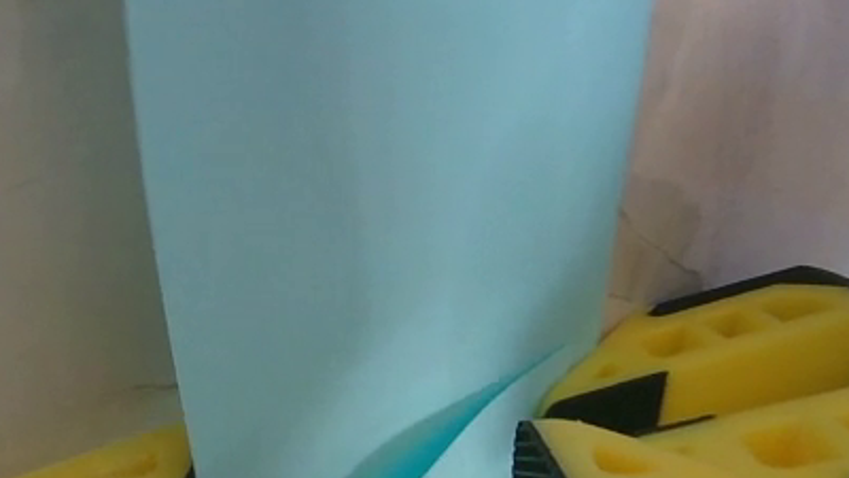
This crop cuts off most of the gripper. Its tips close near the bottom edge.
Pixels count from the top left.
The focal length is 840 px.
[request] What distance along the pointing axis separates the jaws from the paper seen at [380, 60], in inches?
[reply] 1.3 inches or so.
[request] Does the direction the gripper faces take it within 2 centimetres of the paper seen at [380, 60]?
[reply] No
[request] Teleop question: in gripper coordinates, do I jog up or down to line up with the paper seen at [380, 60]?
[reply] It's up in the gripper's frame.
